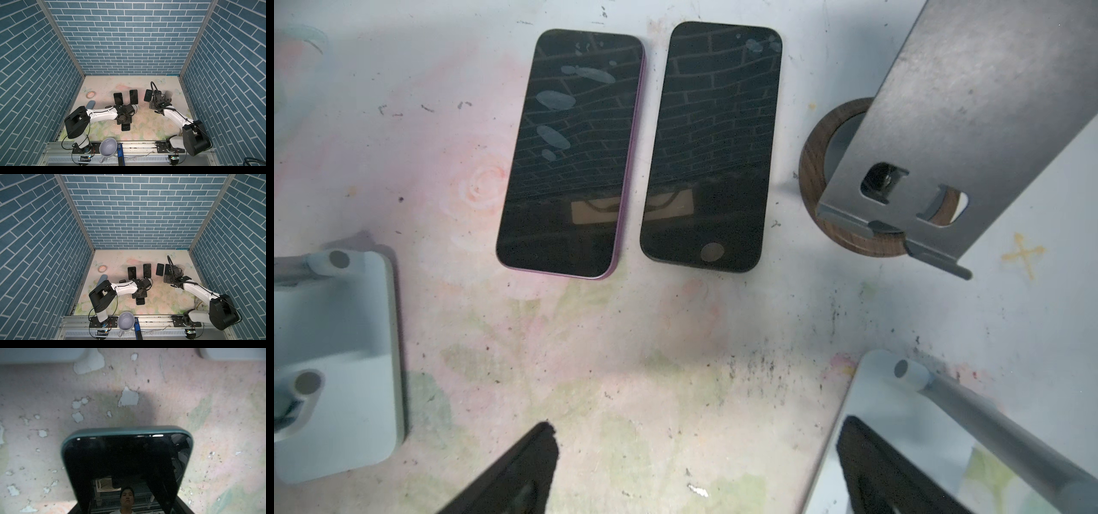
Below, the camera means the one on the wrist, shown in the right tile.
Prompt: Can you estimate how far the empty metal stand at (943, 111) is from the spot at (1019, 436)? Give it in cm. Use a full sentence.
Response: The direct distance between the spot at (1019, 436) and the empty metal stand at (943, 111) works out to 11 cm.

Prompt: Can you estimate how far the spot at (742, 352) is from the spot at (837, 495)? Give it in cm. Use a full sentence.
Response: The direct distance between the spot at (837, 495) and the spot at (742, 352) works out to 8 cm.

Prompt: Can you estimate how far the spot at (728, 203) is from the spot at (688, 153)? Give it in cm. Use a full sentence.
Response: The direct distance between the spot at (688, 153) and the spot at (728, 203) works out to 4 cm.

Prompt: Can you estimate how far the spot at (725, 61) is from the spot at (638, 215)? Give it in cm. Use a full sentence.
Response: The direct distance between the spot at (638, 215) and the spot at (725, 61) works out to 11 cm.

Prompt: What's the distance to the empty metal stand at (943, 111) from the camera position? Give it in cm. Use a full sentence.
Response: The estimated depth of the empty metal stand at (943, 111) from the camera is 11 cm.

